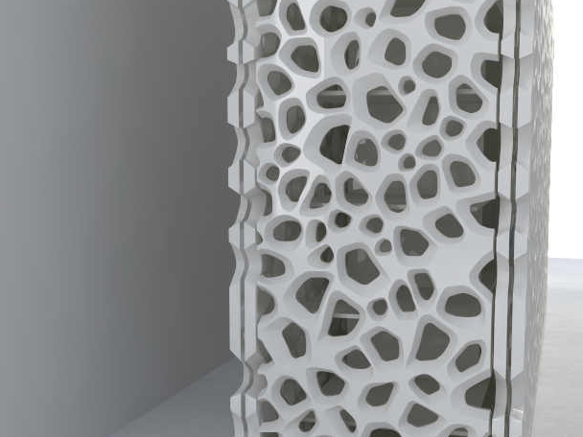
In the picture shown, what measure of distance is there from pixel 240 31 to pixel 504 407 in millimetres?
1939

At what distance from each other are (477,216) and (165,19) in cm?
234

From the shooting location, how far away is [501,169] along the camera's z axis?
3.30m

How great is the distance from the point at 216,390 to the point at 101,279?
138 centimetres

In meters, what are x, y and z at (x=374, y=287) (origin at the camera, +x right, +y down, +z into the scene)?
(0.35, 0.29, 3.53)

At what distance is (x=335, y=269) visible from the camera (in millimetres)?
3550

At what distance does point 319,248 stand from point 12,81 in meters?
1.58

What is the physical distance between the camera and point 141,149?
16.6 ft

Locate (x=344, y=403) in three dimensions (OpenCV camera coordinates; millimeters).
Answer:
(226, 787, 3584)

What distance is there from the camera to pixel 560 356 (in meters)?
6.45

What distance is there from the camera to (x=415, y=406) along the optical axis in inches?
155

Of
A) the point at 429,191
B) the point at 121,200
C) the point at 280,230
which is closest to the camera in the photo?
the point at 280,230

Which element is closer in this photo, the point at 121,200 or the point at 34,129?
the point at 34,129

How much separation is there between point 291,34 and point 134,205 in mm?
1840

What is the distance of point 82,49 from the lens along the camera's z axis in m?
4.44

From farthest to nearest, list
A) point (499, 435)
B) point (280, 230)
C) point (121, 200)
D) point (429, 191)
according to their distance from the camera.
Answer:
point (121, 200), point (429, 191), point (280, 230), point (499, 435)

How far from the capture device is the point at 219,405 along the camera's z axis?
5.30 meters

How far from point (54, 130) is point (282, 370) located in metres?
1.64

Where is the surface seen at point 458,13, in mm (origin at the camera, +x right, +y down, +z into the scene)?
(663, -811, 3352)

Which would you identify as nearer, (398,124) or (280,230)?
(398,124)

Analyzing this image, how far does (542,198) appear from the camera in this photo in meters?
5.30

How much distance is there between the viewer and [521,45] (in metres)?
3.24
